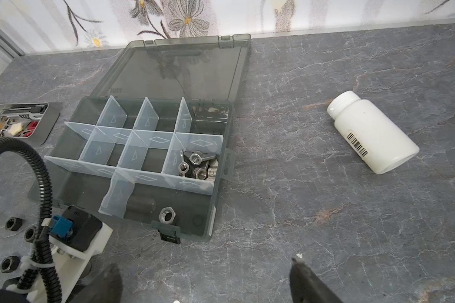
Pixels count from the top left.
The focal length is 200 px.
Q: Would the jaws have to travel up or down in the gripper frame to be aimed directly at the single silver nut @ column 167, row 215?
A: Down.
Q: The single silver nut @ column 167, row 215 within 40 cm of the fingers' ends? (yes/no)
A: Yes.
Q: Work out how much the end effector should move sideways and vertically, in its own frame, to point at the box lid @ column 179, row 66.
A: 5.2 cm left, 6.0 cm up.
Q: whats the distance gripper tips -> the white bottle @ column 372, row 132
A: Around 27.5 cm.
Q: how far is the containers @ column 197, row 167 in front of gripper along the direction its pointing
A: Around 21.9 cm.
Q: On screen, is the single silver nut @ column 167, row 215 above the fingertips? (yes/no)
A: Yes.
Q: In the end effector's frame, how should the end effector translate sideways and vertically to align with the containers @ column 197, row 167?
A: 0.9 cm left, 6.3 cm down.
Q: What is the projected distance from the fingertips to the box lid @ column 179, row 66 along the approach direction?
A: Around 42.2 cm.
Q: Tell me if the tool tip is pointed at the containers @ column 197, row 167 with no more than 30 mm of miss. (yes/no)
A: No.
